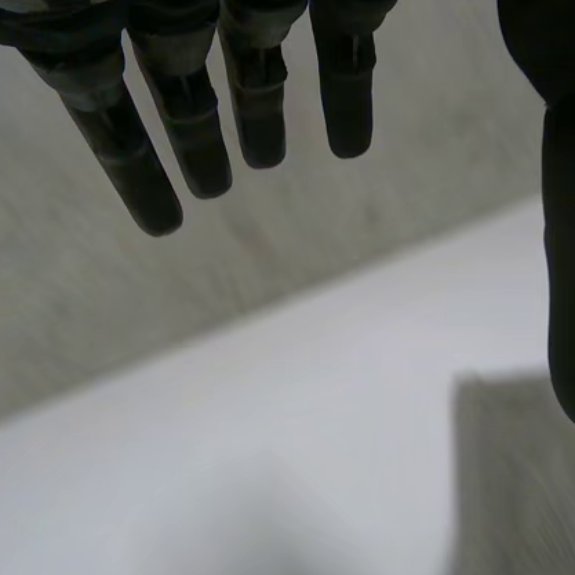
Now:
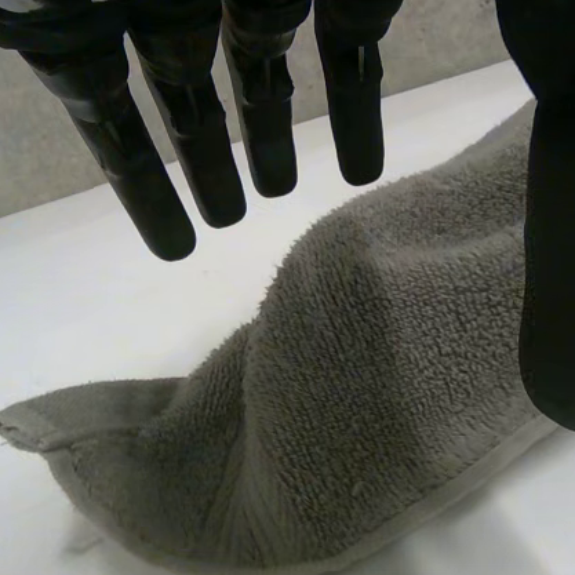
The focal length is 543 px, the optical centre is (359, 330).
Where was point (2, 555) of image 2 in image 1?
out of view
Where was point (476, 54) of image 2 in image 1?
[353, 234]
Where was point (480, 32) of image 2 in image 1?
[354, 215]
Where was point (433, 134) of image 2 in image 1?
[316, 339]
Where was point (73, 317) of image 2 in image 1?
out of view
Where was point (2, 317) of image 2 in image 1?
out of view
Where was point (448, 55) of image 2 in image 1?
[327, 238]
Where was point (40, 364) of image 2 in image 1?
out of view
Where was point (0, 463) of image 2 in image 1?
out of view
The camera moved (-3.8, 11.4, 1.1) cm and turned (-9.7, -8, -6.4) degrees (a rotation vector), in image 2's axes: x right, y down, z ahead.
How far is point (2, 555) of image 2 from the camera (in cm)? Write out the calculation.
Match in image 1: out of view, so can't triangulate
Depth ≈ 18.6 cm
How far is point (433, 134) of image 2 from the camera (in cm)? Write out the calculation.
Match in image 1: (316, 339)
Lens distortion: small
Without the rotation = (316, 339) rotated by (9.7, 8, 6.4) degrees = (396, 246)
Parallax in y = 246 - 134 = 112 px
Pixels from centre = 246 - 330 = -84 px
Depth = (focal length · move down - pixels from centre · move ahead) / parallax = (543 · 11.4 - (-84) · 1.1) / 112 = (6190.2 - (-92.4)) / 112 = 6282.6 / 112 = 56.1 cm
